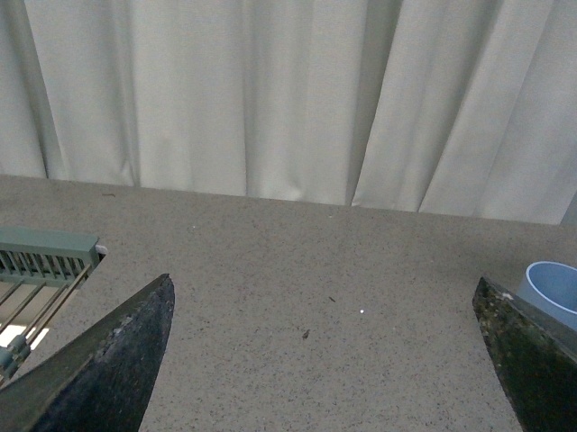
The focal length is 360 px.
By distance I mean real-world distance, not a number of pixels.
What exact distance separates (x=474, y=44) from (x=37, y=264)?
0.71 meters

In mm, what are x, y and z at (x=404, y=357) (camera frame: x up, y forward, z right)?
(-153, 403, 131)

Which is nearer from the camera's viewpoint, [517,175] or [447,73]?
[447,73]

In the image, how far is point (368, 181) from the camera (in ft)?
2.14

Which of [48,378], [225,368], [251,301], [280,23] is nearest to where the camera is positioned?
[48,378]

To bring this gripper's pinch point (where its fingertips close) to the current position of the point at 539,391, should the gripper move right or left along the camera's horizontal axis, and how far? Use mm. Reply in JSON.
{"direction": "right", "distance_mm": 44}

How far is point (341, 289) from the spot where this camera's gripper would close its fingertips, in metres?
0.40

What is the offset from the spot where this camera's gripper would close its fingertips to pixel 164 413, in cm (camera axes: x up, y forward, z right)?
(-16.1, 23.1, -12.5)

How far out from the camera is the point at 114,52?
570 mm

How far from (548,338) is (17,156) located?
0.83 metres

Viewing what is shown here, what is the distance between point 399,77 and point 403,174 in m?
0.17

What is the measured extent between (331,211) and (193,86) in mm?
315

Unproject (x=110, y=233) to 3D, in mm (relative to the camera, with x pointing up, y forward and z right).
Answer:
(-19, 563, -279)

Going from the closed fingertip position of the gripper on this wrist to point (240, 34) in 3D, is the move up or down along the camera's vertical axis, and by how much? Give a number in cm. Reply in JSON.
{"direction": "up", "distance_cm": 29.8}

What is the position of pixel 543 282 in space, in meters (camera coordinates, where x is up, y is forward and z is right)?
(-0.068, 0.400, 0.287)

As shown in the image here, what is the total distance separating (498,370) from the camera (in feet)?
0.29

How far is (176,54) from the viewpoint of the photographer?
55.7 cm

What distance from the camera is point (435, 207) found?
0.66m

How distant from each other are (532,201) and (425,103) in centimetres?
27.4

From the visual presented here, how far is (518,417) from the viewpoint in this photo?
3.28 inches

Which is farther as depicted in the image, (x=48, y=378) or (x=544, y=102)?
(x=544, y=102)

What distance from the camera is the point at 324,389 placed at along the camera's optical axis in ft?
1.19

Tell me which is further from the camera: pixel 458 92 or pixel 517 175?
pixel 517 175

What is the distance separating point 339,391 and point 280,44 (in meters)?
0.48

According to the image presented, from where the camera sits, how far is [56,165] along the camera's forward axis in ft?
2.27

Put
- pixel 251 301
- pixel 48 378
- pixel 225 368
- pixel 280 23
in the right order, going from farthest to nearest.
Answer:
pixel 280 23 > pixel 251 301 > pixel 225 368 > pixel 48 378

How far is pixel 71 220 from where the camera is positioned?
58.4 cm
